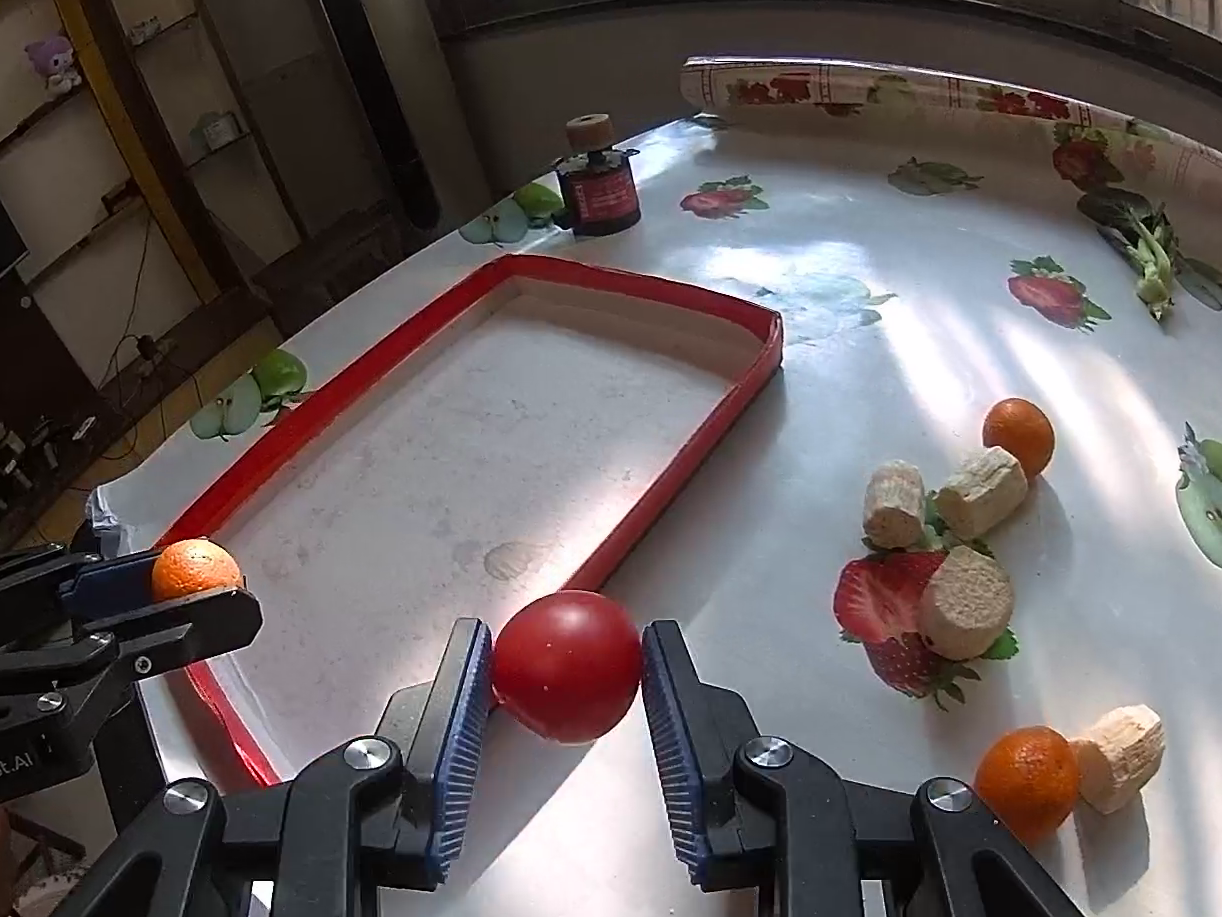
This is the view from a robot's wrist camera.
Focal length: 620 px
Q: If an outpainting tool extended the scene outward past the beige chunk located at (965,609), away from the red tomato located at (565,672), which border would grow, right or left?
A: right
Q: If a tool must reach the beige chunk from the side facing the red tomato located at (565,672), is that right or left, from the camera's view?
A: left
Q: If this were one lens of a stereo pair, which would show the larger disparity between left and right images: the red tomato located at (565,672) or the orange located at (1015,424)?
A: the red tomato
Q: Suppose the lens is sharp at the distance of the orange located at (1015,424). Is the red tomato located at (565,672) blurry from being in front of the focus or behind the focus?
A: in front of the focus
